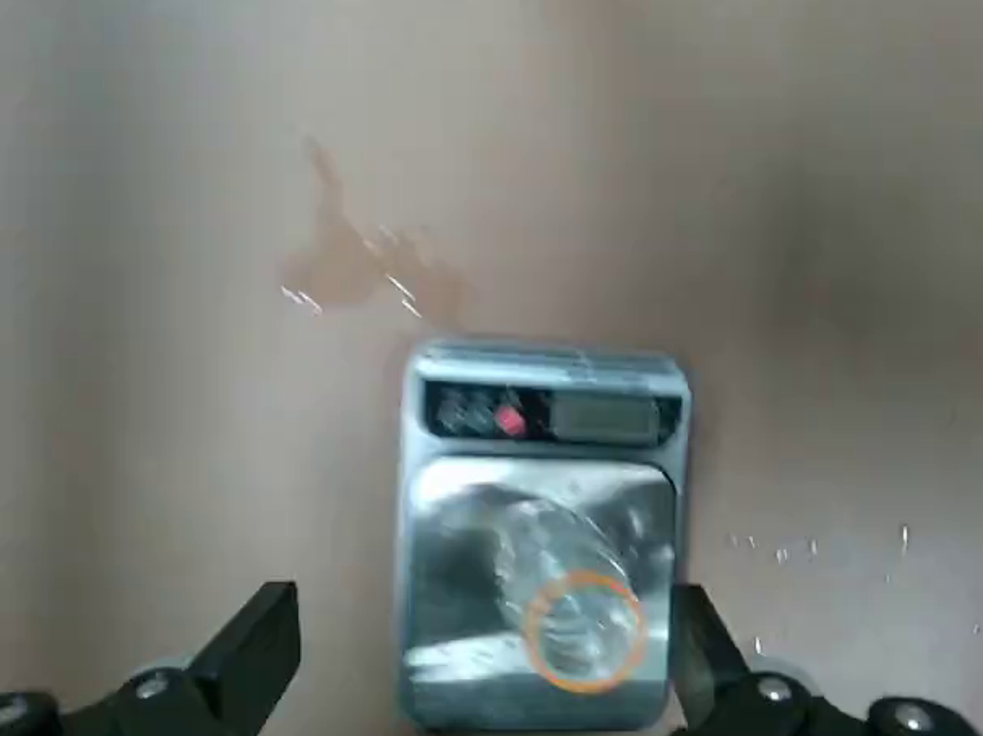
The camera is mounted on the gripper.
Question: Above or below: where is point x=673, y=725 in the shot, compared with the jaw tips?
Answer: In the shot, point x=673, y=725 is below the jaw tips.

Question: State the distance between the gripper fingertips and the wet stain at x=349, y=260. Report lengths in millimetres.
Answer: Estimated at 247 millimetres.

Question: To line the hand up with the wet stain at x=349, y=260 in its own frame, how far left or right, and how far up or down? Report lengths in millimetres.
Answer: You'd move 91 millimetres to the left and 98 millimetres up.

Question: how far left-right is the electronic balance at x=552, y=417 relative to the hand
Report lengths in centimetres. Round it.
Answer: Probably 2 centimetres to the right.

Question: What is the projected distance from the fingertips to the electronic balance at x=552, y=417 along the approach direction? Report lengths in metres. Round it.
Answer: Roughly 0.18 metres.

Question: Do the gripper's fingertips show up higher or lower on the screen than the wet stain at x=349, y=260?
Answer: In the photo, the gripper's fingertips appear lower than the wet stain at x=349, y=260.

